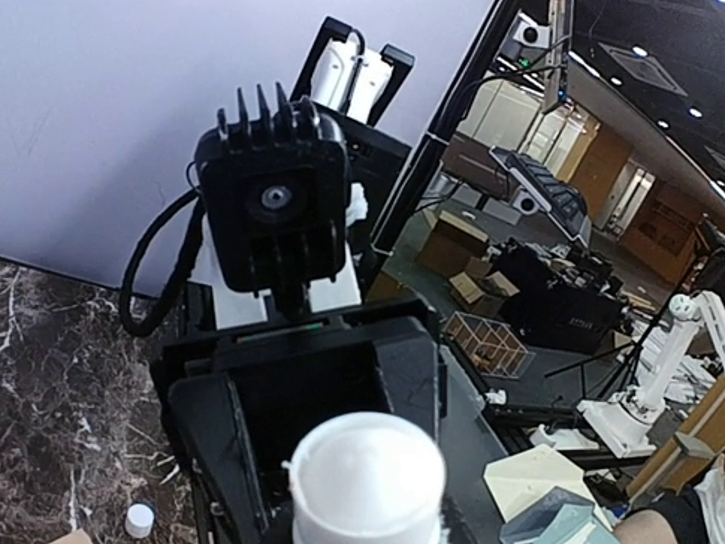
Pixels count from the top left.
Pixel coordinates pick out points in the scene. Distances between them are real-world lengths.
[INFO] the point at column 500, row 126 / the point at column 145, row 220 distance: 410.7cm
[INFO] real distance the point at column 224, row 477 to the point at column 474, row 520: 56.1cm
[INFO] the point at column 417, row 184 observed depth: 79.3cm
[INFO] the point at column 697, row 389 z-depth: 417.1cm
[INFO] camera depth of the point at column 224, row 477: 12.6cm
